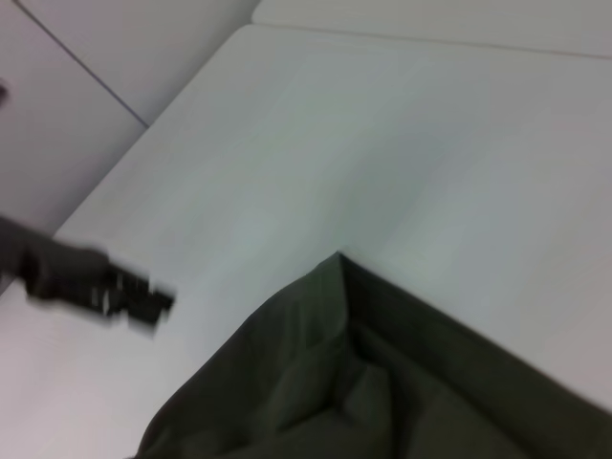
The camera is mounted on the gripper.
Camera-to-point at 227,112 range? About 72.1 cm from the camera.
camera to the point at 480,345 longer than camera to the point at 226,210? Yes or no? no
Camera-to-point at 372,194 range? Depth: 49.5 cm.
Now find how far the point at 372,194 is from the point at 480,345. Best guess: 18.2 cm.
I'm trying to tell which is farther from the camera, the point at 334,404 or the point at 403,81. It's the point at 403,81.
